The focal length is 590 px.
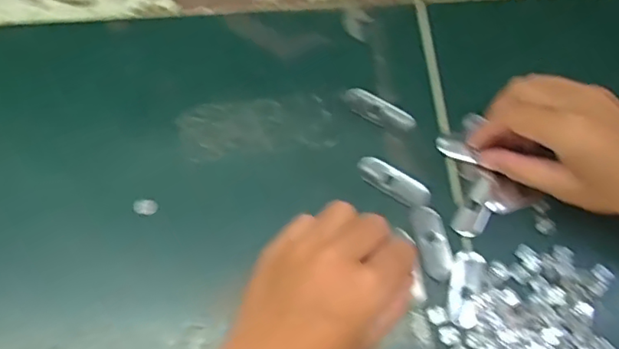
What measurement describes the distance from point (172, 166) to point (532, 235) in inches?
10.25

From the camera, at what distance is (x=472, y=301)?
1.257 feet

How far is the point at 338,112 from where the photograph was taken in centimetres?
42.9

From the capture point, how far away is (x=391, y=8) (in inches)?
18.25

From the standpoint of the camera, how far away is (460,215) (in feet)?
1.33

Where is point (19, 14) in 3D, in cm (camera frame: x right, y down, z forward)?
(-22.6, -12.5, 45.5)

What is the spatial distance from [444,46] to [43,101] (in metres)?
0.36

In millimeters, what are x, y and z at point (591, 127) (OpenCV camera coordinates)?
(162, -27, 339)

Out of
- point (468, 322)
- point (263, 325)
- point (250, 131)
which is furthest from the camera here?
point (250, 131)

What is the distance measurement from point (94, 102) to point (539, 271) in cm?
33.3

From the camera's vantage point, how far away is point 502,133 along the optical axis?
1.290 ft

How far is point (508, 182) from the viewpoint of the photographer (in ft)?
1.34

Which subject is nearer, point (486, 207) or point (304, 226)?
point (304, 226)

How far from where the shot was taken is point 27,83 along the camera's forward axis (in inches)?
16.61

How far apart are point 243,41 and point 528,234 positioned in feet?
0.81

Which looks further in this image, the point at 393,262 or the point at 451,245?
the point at 451,245

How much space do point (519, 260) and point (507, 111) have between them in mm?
100

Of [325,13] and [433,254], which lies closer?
[433,254]

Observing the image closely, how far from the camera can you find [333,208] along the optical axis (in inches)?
14.07

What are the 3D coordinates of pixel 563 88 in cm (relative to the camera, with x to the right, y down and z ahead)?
(15.9, -5.4, 37.0)

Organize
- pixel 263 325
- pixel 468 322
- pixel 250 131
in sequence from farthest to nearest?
1. pixel 250 131
2. pixel 468 322
3. pixel 263 325

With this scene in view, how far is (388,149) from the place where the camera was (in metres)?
0.42

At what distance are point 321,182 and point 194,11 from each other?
170 mm
